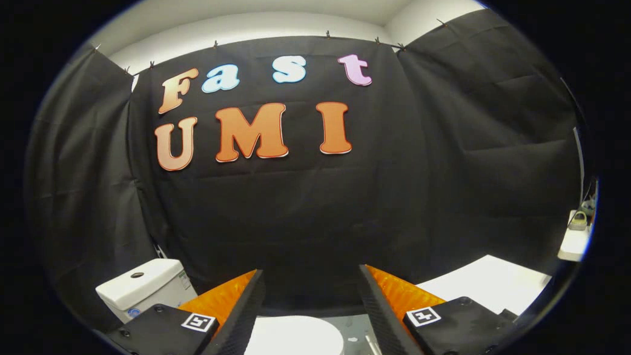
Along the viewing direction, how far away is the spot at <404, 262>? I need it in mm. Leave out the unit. 960
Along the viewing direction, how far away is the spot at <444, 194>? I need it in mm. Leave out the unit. 940
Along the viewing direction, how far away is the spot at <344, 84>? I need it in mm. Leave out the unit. 1059
